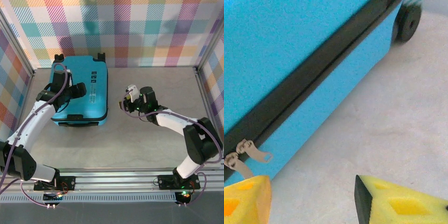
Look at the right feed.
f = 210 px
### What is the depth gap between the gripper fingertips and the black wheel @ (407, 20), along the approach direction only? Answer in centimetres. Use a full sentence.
The fingertips would draw level with the black wheel @ (407, 20) after a forward move of 25.5 centimetres.

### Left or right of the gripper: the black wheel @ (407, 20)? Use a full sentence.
The lateral correction needed for the black wheel @ (407, 20) is to the right.

